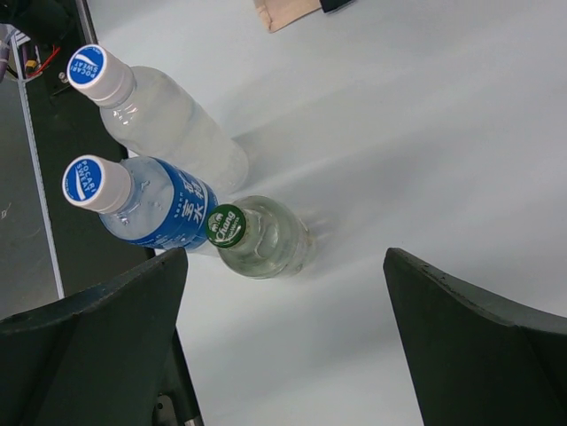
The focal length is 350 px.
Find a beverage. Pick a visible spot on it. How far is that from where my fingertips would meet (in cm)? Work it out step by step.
Where the fingertips would meet: pixel (284, 254), depth ~ 14.9 cm
Beverage: pixel (260, 240), depth ~ 23.1 cm
Ahead = object depth - fingertip depth = 23.1 - 14.9 = 8.2 cm
Right of the fingertips ~ -1.6 cm
Down from the fingertips ~ 0.0 cm
Straight-line distance = sqrt(ahead**2 + right**2 + down**2) = sqrt(8.2**2 + (-1.6)**2 + 0.0**2) = 8.4 cm
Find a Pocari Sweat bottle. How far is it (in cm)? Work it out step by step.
Pixel: (148, 113)
Edge pixels: (134, 151), (180, 87)
Size in the image = sqrt((180 - 134)**2 + (151 - 87)**2) = 79 px
Actual size ~ 5.9 cm
Depth = focal length * actual size / size in the image = 350 * 5.9 / 79 = 26.1 cm
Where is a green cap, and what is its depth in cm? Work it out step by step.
Pixel: (225, 230)
Edge pixels: (225, 204), (225, 248)
Size in the image = 248 - 204 = 44 px
Actual size ~ 2.6 cm
Depth = focal length * actual size / size in the image = 350 * 2.6 / 44 = 20.7 cm
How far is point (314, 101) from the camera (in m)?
0.392
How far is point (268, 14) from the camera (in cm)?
41.6
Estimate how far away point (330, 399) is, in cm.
33.4
